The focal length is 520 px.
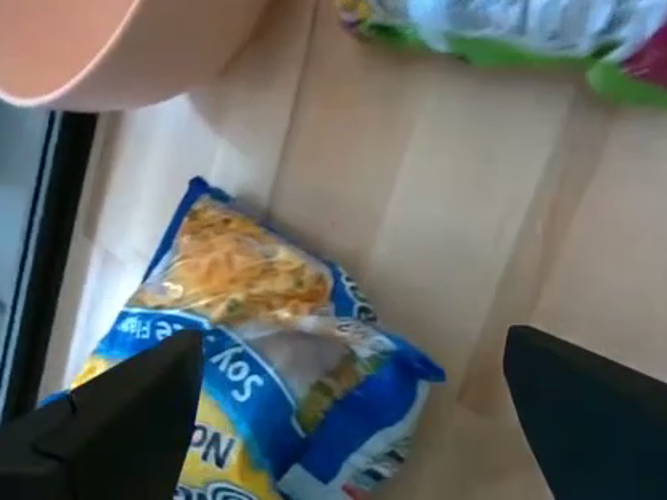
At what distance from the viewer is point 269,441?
14.2 cm

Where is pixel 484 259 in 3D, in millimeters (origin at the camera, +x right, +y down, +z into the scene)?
(45, 3, 159)

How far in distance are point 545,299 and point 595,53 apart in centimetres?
6.5

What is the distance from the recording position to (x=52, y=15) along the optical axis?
212mm

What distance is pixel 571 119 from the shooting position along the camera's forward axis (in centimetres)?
14.7

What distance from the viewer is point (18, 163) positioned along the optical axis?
7.139 ft

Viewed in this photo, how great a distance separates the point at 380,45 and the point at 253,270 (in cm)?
8.9

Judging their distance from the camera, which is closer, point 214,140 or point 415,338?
point 415,338

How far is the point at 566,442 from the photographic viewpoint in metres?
0.087

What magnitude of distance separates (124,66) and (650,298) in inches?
6.25

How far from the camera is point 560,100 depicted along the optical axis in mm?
149

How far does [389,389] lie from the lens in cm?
14.0

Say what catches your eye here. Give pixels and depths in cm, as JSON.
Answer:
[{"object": "blue-yellow snack bag", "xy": [246, 389], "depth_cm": 14.6}]

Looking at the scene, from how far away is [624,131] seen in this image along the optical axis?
0.140 m

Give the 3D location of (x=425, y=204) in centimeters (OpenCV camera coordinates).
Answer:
(2.9, -1.4, 17.0)

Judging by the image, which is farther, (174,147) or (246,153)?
(174,147)

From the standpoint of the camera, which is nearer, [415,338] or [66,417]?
[66,417]

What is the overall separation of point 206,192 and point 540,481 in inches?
5.88
